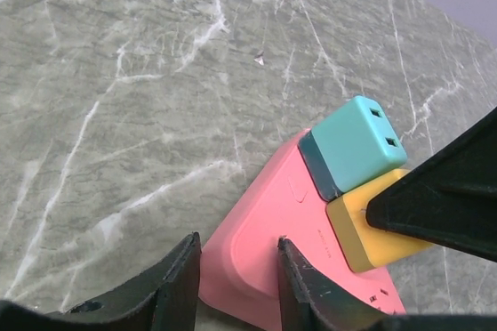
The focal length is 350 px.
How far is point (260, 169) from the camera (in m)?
0.23
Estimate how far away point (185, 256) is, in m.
0.12
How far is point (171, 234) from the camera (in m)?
0.18
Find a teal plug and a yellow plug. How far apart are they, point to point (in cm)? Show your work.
Teal plug: at (354, 143), depth ~ 17.8 cm
Yellow plug: at (364, 232), depth ~ 17.7 cm
Offset across the image ~ 4.6 cm
Depth offset = 17.8 - 17.7 = 0.1 cm
Total distance = sqrt(offset across the image**2 + depth offset**2) = sqrt(4.6**2 + 0.1**2) = 4.6 cm
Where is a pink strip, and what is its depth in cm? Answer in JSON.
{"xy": [274, 209], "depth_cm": 16.4}
